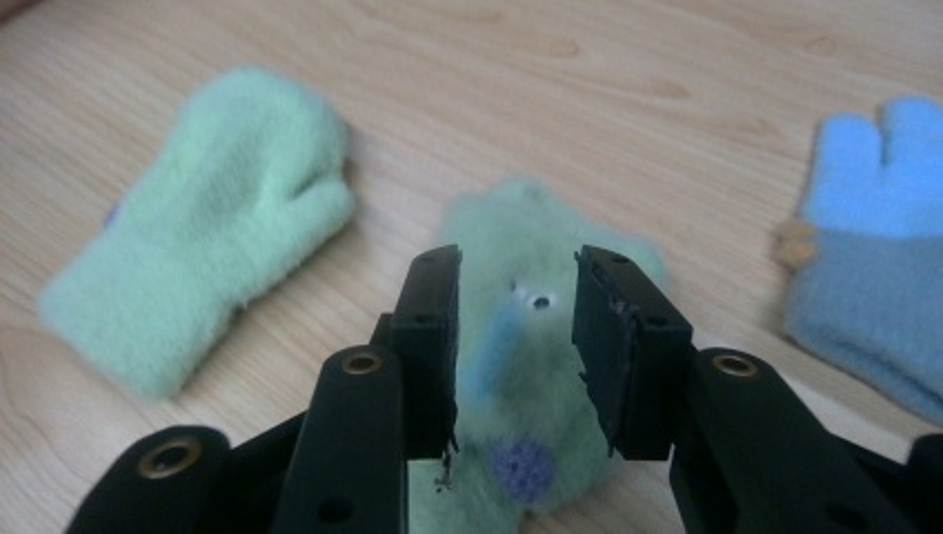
Sanity check: how long is the green mitten at pixel <241, 201> really (cm)? Answer: Somewhere around 10.8 centimeters.
